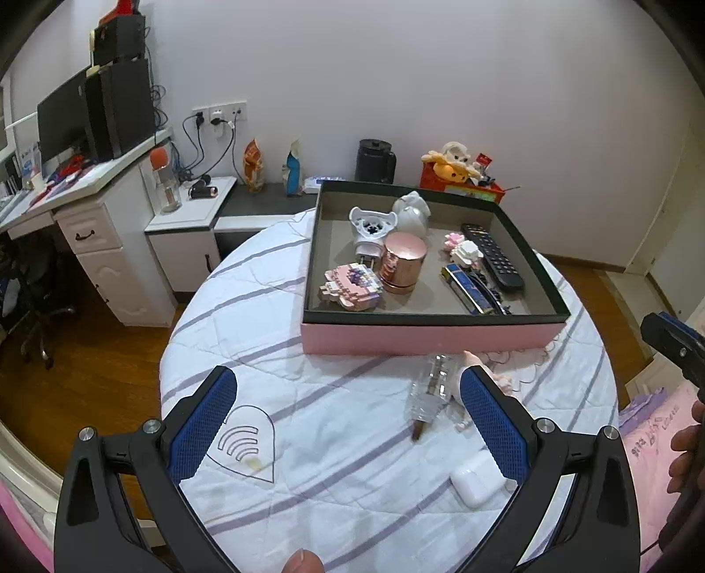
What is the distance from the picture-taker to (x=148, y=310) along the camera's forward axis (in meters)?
0.937

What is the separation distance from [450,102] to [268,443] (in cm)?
127.2

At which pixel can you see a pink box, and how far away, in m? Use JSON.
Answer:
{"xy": [432, 337], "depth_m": 0.228}

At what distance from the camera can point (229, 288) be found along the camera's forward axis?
28.3 centimetres

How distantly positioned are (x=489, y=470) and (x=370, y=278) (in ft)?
0.703

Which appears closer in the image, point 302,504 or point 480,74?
point 302,504

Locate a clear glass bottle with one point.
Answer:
(429, 390)

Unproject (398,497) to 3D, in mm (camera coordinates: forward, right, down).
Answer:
(158, 40, 156)

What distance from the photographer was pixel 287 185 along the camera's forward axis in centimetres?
101.5

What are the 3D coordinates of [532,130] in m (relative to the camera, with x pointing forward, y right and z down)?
(0.945, 0.932, -0.798)

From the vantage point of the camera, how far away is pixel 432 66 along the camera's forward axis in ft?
2.567

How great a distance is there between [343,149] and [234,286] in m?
0.984

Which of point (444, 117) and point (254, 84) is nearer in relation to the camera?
point (254, 84)

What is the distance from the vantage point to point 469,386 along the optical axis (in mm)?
98

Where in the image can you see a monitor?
(61, 119)

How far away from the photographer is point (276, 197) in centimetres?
103.2

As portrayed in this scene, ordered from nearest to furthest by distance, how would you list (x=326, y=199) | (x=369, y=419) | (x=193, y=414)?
(x=193, y=414)
(x=369, y=419)
(x=326, y=199)

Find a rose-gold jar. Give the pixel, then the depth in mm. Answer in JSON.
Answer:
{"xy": [403, 262], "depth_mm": 266}

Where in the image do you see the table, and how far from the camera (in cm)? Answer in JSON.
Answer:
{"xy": [264, 344], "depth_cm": 24.2}

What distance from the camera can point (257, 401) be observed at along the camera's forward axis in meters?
0.203

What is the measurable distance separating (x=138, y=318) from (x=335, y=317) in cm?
120.8

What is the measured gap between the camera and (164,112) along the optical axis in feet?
2.627

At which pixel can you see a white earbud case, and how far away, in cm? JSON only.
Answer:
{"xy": [476, 485], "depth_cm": 15.1}
